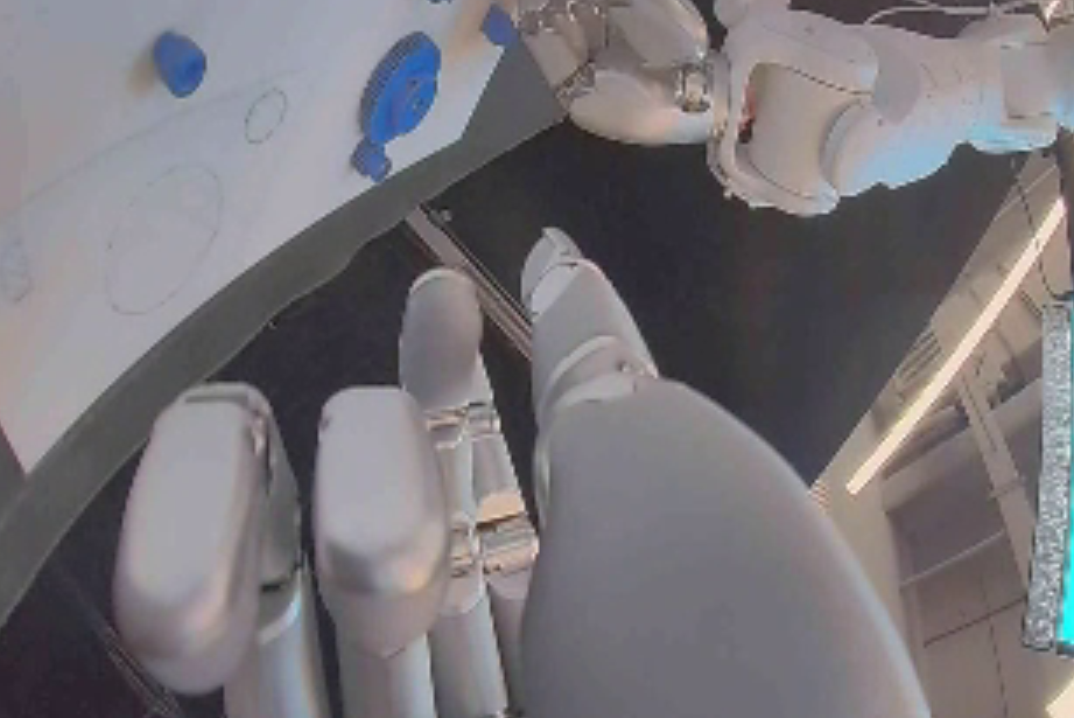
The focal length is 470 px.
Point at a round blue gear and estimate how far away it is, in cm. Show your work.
Pixel: (400, 85)
Edges: (374, 142), (427, 36)
Apparent size = √((427 − 374)² + (142 − 36)²) = 119 px
Physical size ≈ 6.2 cm
Depth = focal length × physical size ÷ apparent size = 470 × 6.2 ÷ 119 = 24.5 cm
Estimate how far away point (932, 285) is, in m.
1.226
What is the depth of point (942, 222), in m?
1.150
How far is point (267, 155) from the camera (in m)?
0.190
